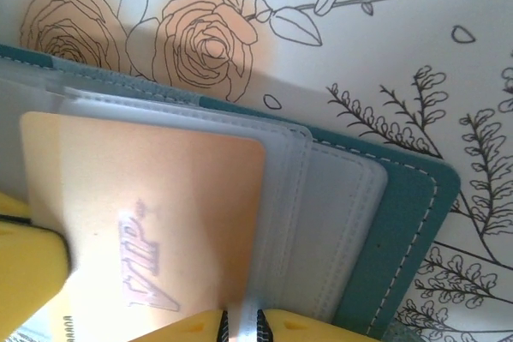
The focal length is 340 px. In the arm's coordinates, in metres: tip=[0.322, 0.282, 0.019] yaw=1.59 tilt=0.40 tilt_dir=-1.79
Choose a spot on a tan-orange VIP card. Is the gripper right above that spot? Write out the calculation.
Tan-orange VIP card: pixel (153, 231)
Spot straight below the gripper: (245, 323)
Offset right in the image ~ -0.019 m
Offset up in the image ~ 0.029 m
Image right, in the arm's axes = (cos(yaw), sin(yaw)) = (cos(1.59), sin(1.59)) = (-0.019, 1.000)
Image up, in the arm's axes = (-sin(yaw), cos(yaw)) = (-1.000, -0.019)
Move = offset right * image right + offset up * image up = -0.019 * (-0.019, 1.000) + 0.029 * (-1.000, -0.019) = (-0.029, -0.020) m
Target = tip + move = (0.322, 0.282) + (-0.029, -0.020) = (0.293, 0.262) m
Distance to move = sqrt((-0.029)**2 + (-0.020)**2) = 0.035 m
Lined up (within 0.02 m)? 0.035 >= 0.02, so no
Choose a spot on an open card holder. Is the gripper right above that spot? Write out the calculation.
Open card holder: pixel (410, 222)
Spot straight below the gripper: (245, 323)
Offset right in the image ~ 0.037 m
Offset up in the image ~ 0.036 m
Image right, in the arm's axes = (cos(yaw), sin(yaw)) = (cos(1.59), sin(1.59)) = (-0.019, 1.000)
Image up, in the arm's axes = (-sin(yaw), cos(yaw)) = (-1.000, -0.019)
Move = offset right * image right + offset up * image up = 0.037 * (-0.019, 1.000) + 0.036 * (-1.000, -0.019) = (-0.037, 0.036) m
Target = tip + move = (0.322, 0.282) + (-0.037, 0.036) = (0.285, 0.318) m
Distance to move = sqrt((-0.037)**2 + 0.036**2) = 0.052 m
Lined up (within 0.02 m)? 0.052 >= 0.02, so no
